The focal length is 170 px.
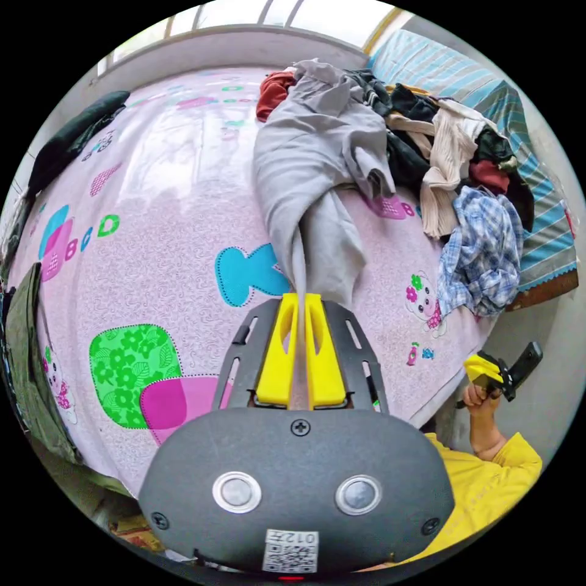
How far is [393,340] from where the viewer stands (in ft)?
0.767

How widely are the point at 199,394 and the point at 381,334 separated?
0.810ft

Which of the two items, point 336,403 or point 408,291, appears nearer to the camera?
point 336,403

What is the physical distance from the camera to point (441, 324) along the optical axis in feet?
0.908

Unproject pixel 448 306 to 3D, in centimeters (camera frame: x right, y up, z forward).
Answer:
(33.7, -1.7, 29.1)

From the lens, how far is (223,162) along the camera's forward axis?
233mm

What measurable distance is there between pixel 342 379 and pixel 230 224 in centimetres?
22.7

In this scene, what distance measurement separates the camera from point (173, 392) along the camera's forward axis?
0.488ft

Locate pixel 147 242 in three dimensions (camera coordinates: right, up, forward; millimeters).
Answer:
(-206, 78, 177)

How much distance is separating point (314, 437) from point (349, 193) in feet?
1.164

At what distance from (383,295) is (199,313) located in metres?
0.259

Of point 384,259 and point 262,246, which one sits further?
point 384,259

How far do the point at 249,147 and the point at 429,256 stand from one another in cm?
44.3

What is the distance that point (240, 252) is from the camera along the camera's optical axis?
207mm

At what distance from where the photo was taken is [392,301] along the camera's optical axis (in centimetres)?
25.6

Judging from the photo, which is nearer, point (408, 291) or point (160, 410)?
point (160, 410)

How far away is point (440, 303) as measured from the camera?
28.6 centimetres

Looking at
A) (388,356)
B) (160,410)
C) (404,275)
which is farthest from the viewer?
(404,275)

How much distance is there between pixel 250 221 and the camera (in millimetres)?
220

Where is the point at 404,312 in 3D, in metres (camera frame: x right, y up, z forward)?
(0.183, -0.023, 0.258)

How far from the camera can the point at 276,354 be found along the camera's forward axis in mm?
78

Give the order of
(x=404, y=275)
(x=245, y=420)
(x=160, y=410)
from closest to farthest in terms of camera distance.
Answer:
(x=245, y=420) → (x=160, y=410) → (x=404, y=275)

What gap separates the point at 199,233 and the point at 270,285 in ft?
0.395
